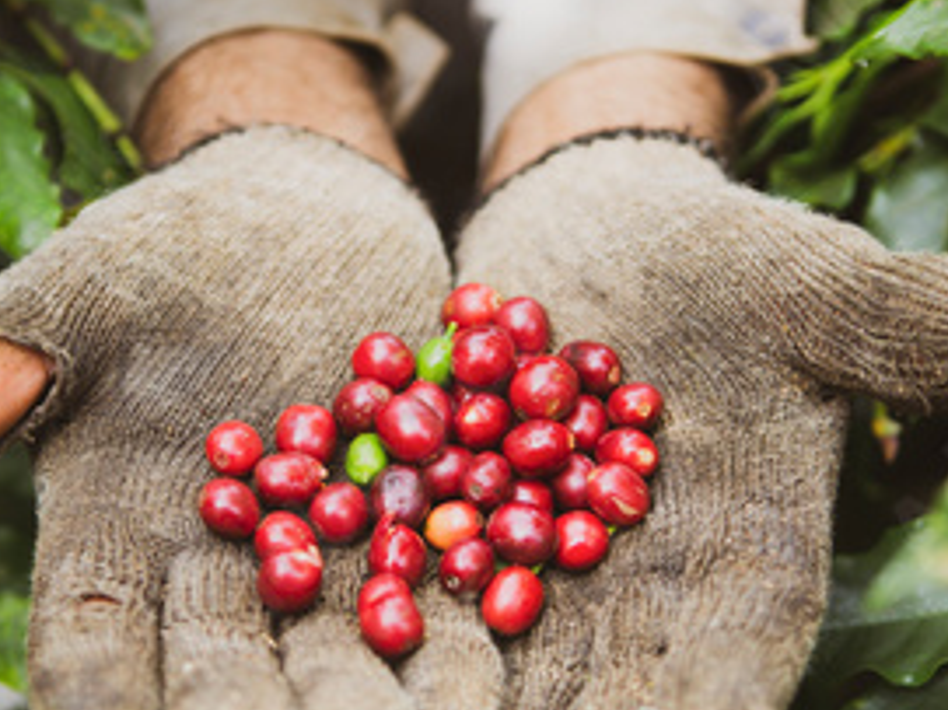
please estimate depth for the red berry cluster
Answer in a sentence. Relative to the camera, the red berry cluster sits at a depth of 426 mm.
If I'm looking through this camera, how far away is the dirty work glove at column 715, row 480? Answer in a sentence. From the look of it, the dirty work glove at column 715, row 480 is 393 mm from the camera.
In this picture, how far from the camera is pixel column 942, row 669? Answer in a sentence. Pixel column 942, row 669 has a depth from the camera of 357 mm.
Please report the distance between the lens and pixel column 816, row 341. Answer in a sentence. The camera depth at pixel column 816, row 341 is 380 mm.
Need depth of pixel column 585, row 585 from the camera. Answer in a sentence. Seen from the camera, pixel column 585, row 585 lies at a depth of 399 mm.
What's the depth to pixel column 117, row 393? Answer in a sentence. In camera coordinates, pixel column 117, row 393 has a depth of 399 mm.
